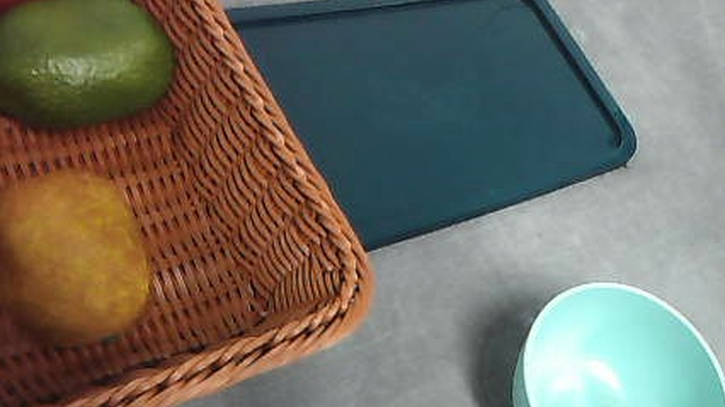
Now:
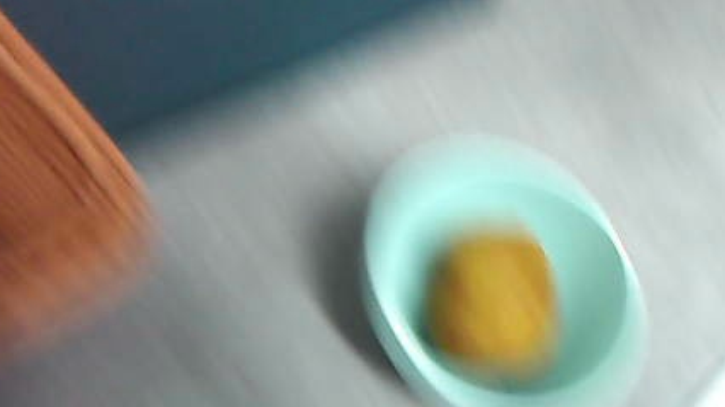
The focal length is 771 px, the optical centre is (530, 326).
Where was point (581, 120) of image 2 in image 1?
[701, 276]
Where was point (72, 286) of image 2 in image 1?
[316, 337]
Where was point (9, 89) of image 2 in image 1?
[297, 195]
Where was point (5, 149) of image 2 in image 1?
[282, 236]
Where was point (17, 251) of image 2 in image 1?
[268, 311]
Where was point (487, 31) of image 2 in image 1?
[632, 197]
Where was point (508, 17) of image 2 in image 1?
[649, 188]
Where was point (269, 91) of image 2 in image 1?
[458, 221]
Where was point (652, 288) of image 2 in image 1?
out of view
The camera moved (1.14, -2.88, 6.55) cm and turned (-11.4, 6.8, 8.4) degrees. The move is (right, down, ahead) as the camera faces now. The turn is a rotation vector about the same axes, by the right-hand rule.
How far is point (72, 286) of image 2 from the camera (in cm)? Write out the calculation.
Match in image 1: (316, 337)
Lens distortion: small
With the camera's turn undone = (316, 337) rotated by (11.4, -6.8, -8.4) degrees = (203, 220)
Disparity in x = 203 - 72 = 131 px
Pixels from centre = 203 - 530 = -327 px
Depth = (focal length * move right - pixels from centre * move ahead) / disparity = (771 * 1.14 - (-327) * 6.55) / 131 = (878.94 - (-2141.85)) / 131 = 3020.79 / 131 = 23.1 cm
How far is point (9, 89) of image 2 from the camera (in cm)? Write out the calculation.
Match in image 1: (297, 195)
Lens distortion: small
With the camera's turn undone = (297, 195) rotated by (11.4, -6.8, -8.4) degrees = (147, 67)
Disparity in x = 147 - 9 = 138 px
Pixels from centre = 147 - 530 = -383 px
Depth = (focal length * move right - pixels from centre * move ahead) / disparity = (771 * 1.14 - (-383) * 6.55) / 138 = (878.94 - (-2508.65)) / 138 = 3387.59 / 138 = 24.5 cm
